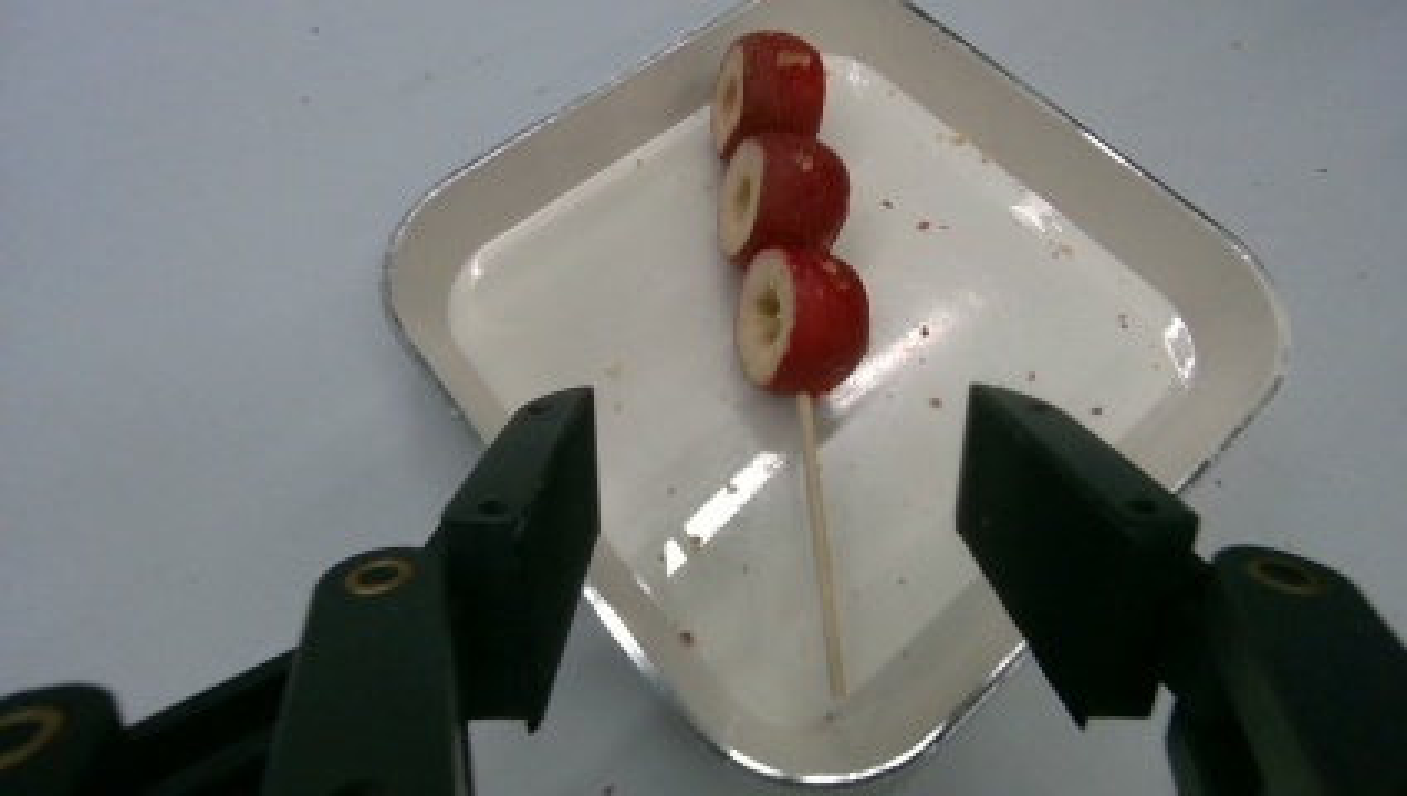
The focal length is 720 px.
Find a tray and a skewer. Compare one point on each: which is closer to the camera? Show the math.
Tray: pixel (549, 250), depth ≈ 17.4 cm
Skewer: pixel (794, 283), depth ≈ 13.3 cm
Comparison: 13.3 < 17.4
Closer to the camera: skewer
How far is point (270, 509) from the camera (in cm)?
15.1
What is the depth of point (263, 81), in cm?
20.1
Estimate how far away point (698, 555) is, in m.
0.143
